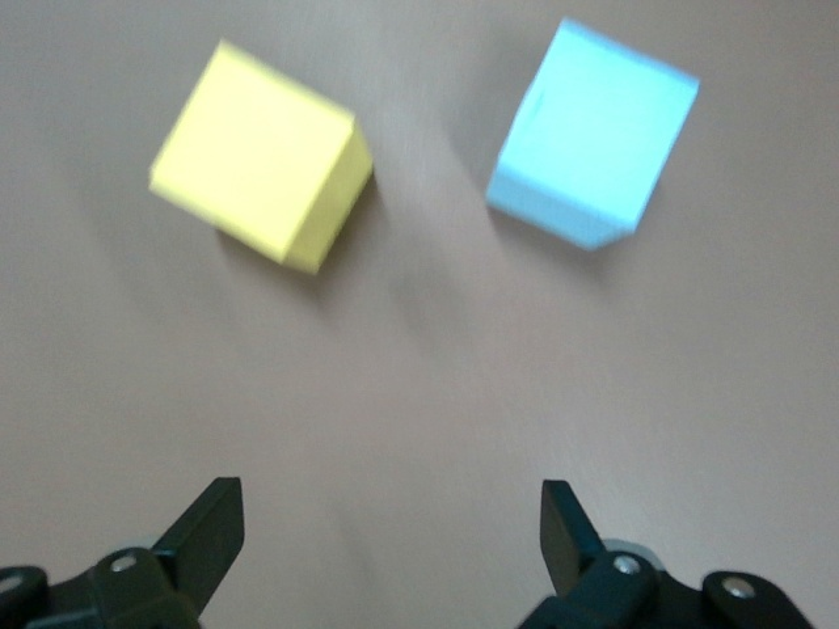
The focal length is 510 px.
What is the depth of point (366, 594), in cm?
26.2
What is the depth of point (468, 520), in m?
0.259
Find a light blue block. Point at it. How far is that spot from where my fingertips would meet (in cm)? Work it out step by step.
Where the fingertips would meet: at (391, 512), depth ~ 16.4 cm
Light blue block: at (604, 108), depth ~ 19.4 cm
Ahead = object depth - fingertip depth = 19.4 - 16.4 = 3.0 cm
Right of the fingertips ~ 8.0 cm
Down from the fingertips ~ -14.4 cm
Distance = sqrt(ahead**2 + right**2 + down**2) = sqrt(3.0**2 + 8.0**2 + (-14.4)**2) = 16.7 cm
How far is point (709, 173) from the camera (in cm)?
25.2
